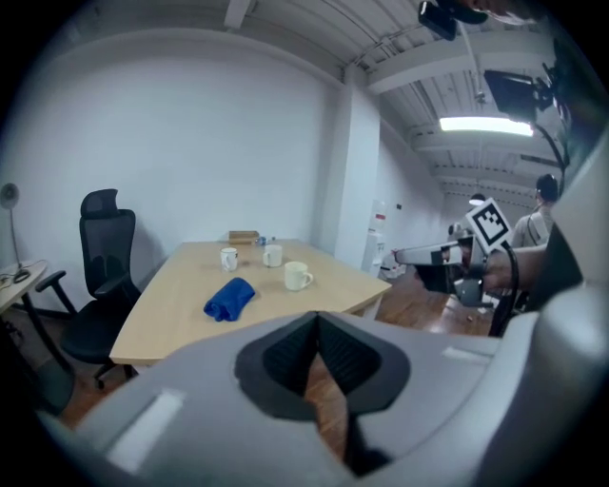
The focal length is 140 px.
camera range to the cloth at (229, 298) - 0.36 m
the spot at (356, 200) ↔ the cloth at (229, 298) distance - 1.34 m
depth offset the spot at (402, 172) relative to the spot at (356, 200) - 0.77 m
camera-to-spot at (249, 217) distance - 1.12 m
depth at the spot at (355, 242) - 1.50 m
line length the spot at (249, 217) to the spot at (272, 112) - 0.92 m
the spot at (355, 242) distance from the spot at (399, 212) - 1.49 m
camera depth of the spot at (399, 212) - 2.31 m
